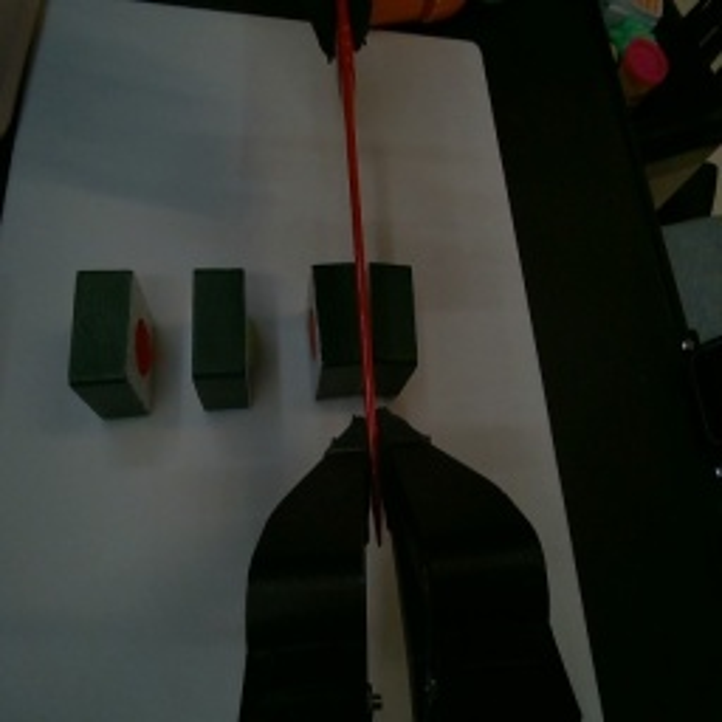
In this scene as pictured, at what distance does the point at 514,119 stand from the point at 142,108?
0.20 meters

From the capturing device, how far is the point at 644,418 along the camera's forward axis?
21.1 centimetres

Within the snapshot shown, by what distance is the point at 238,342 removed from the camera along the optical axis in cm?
15.5

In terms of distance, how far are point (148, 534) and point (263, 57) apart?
0.19m

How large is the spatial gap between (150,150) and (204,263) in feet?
0.17

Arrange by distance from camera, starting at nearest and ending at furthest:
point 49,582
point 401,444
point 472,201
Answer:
point 401,444 < point 49,582 < point 472,201

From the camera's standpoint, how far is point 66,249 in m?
0.19

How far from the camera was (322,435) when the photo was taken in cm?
18.4

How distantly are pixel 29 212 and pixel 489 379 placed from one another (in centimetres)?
21.5

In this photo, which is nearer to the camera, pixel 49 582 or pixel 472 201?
pixel 49 582

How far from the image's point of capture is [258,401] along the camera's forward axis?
0.18 meters

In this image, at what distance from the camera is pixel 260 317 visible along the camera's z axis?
194 millimetres

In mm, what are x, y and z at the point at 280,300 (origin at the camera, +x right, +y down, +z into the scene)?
(-36, -23, 198)

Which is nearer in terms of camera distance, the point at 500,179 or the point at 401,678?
the point at 401,678

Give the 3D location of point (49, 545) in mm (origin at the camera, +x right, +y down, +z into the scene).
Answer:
(-115, 49, 158)

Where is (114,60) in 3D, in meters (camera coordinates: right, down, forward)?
(-0.125, -0.117, 0.218)

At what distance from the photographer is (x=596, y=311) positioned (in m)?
0.22

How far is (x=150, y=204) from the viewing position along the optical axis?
0.20 m

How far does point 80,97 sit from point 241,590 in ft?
0.63

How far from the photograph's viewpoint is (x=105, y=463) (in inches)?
6.63

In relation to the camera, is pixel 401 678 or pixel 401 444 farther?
pixel 401 678

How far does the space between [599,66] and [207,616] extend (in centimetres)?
31.9

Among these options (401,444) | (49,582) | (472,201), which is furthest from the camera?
(472,201)
